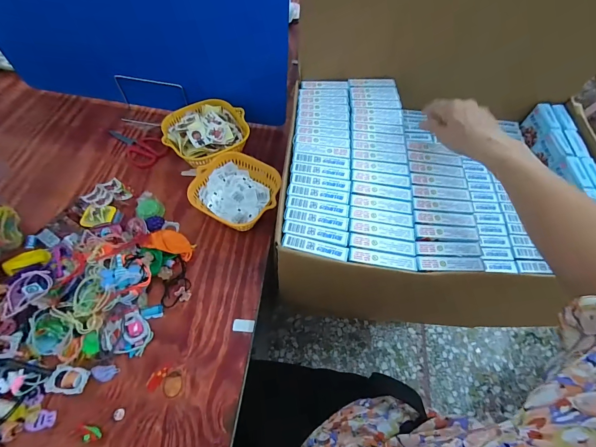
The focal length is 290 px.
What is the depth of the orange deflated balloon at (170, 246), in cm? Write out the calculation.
Endpoints: (146, 235), (193, 251)
True size ≈ 8.3 cm
Size in the image = √((193 - 146)² + (251 - 235)²) = 50 px
Distance from the camera = focal length · true size / size in the image = 290 · 8.3 / 50 = 48.1 cm
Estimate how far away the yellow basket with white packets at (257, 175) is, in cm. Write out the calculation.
Endpoints: (197, 168), (273, 208)
True size ≈ 15.5 cm
Size in the image = √((273 - 197)² + (208 - 168)²) = 86 px
Distance from the camera = focal length · true size / size in the image = 290 · 15.5 / 86 = 52.3 cm
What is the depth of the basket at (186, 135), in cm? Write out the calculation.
Endpoints: (161, 142), (244, 112)
True size ≈ 17.8 cm
Size in the image = √((244 - 161)² + (142 - 112)²) = 88 px
Distance from the camera = focal length · true size / size in the image = 290 · 17.8 / 88 = 58.7 cm
